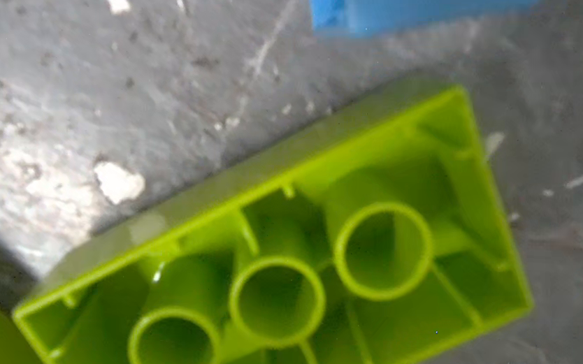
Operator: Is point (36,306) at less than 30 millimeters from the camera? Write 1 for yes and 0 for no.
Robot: 0
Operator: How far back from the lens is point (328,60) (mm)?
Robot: It's about 78 millimeters away.
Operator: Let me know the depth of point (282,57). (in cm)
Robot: It's 7.7 centimeters away.
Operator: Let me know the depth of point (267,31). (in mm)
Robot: Roughly 76 millimeters from the viewpoint.
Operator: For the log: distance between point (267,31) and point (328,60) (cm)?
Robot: I get 1.1 centimeters.
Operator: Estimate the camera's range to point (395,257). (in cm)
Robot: Point (395,257) sits about 6.8 centimeters away.
